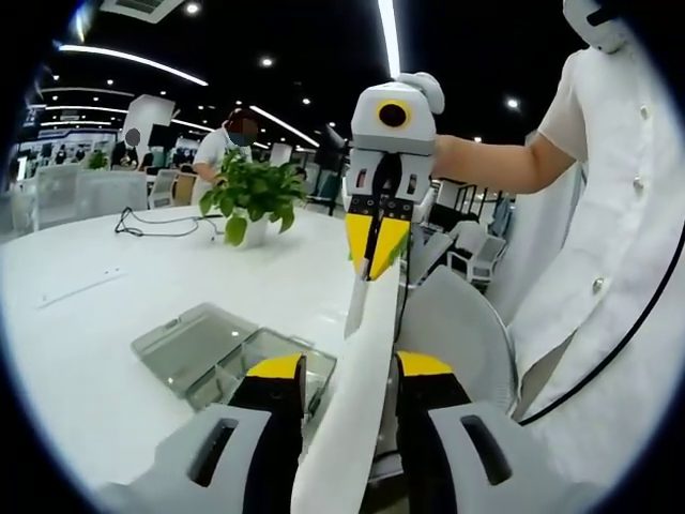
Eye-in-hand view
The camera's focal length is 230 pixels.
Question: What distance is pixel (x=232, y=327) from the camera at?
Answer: About 29.3cm.

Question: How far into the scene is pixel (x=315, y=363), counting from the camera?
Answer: About 27.4cm.

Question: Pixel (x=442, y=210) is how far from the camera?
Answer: About 334.0cm.

